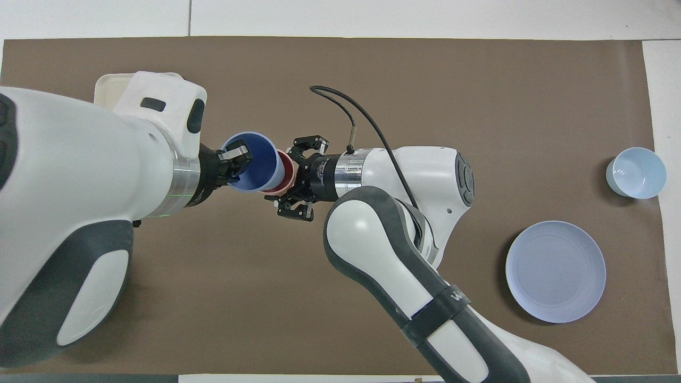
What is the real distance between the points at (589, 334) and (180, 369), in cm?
91.7
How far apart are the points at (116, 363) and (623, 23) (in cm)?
145.3
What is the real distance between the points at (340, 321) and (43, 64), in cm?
95.3
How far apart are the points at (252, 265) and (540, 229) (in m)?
0.665
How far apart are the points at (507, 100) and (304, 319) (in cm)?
70.9
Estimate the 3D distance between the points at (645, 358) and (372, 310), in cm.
61.8
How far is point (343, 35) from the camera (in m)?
0.904
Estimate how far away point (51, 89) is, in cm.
88.8
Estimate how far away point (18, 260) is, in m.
0.201
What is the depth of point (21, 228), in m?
0.191
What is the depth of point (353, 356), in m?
0.816
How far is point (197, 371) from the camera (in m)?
0.811
